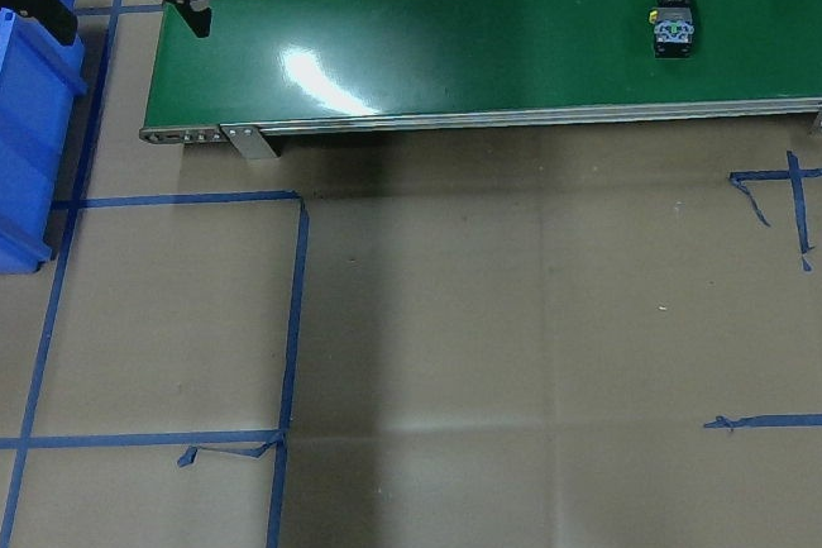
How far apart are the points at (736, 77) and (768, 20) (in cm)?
7.6
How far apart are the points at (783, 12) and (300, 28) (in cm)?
48.5
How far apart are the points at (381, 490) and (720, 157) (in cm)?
45.1
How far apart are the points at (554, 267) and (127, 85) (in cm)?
51.0
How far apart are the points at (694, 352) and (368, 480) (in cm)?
31.3
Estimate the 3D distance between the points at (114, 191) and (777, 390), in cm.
68.2
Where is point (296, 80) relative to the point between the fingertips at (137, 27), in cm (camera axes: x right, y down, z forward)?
3.2, -0.2, 28.2
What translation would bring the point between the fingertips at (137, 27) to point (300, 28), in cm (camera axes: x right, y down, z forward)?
2.8, -5.9, 31.2
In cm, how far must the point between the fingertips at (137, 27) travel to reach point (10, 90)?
33.7
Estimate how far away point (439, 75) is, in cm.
86.5
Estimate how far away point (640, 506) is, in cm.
75.5
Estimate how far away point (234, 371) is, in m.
0.826
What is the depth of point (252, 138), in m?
0.898
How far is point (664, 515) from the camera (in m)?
0.748
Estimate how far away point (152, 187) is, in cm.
90.8
